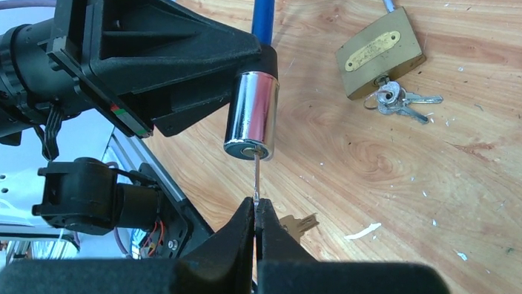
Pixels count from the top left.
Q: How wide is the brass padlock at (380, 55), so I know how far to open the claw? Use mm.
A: 64 mm
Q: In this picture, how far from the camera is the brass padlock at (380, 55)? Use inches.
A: 10.0 in
